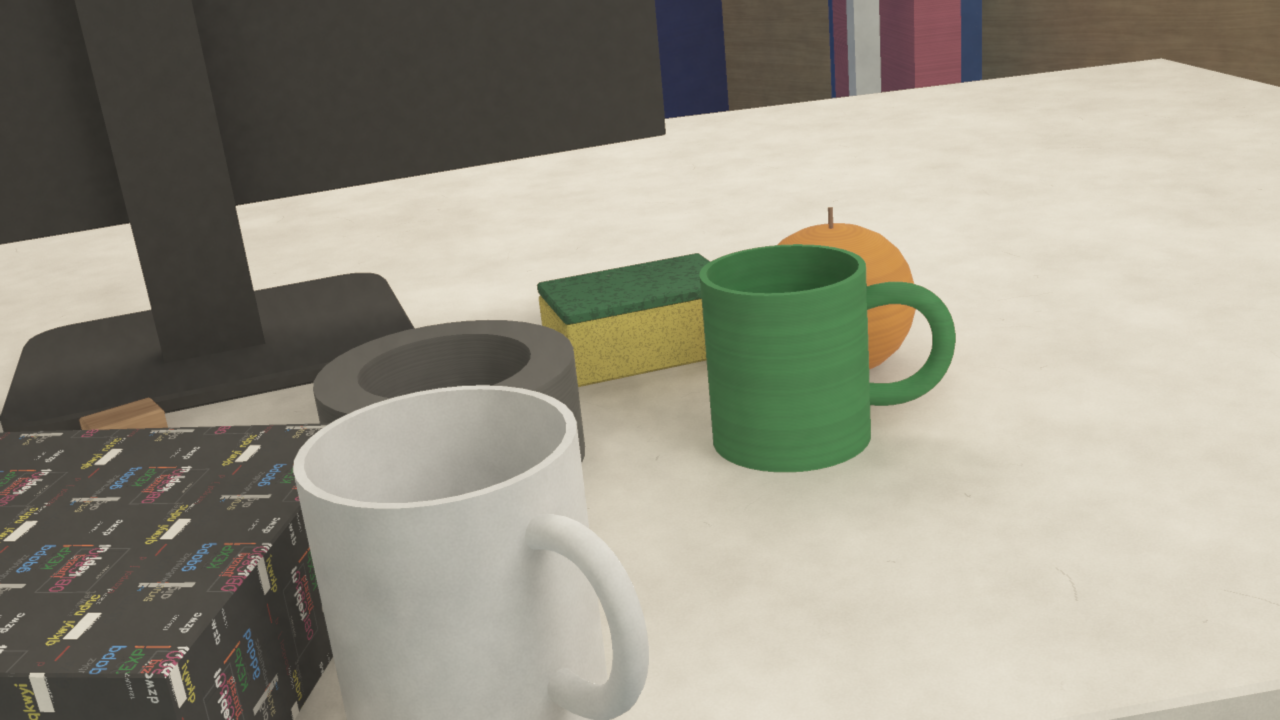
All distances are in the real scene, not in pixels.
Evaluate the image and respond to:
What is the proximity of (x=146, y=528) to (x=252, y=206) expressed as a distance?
73.2 centimetres

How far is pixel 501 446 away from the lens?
1.357 ft

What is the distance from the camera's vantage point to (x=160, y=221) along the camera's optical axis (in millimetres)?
680

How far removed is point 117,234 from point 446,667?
81.0 cm

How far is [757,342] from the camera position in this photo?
514 mm

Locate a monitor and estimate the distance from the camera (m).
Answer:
(268, 128), 0.709 m

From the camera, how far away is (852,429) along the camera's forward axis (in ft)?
1.753

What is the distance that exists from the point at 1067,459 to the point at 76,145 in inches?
20.77

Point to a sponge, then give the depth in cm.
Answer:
(629, 317), 63.6 cm

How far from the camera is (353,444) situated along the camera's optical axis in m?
0.398

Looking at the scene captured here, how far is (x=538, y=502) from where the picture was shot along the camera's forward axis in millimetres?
350

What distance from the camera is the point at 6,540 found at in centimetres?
41.0

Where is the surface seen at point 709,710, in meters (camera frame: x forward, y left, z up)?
(0.389, -0.021, -0.108)

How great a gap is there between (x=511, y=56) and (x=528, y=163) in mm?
411

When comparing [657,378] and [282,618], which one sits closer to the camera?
[282,618]

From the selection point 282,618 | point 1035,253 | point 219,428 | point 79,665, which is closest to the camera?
point 79,665

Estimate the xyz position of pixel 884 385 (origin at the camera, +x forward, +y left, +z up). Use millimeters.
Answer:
(549, -106, -11)

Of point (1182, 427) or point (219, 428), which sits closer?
point (219, 428)

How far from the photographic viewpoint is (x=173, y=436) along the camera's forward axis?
47.8cm
